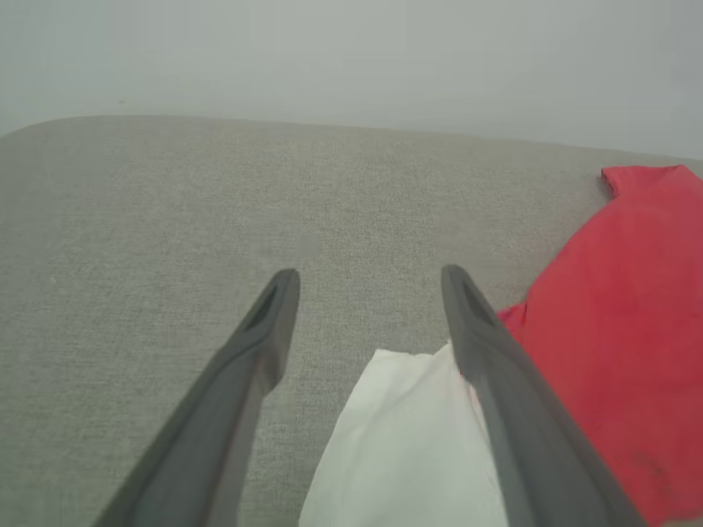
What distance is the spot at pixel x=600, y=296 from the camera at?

Close to 226 mm.

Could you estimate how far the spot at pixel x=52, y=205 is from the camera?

The spot at pixel x=52, y=205 sits about 294 mm away.

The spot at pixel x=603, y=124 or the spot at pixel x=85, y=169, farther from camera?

The spot at pixel x=603, y=124 sits farther back.

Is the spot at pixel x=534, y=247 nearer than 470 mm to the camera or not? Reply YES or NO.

YES

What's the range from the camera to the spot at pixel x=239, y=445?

68 mm from the camera.

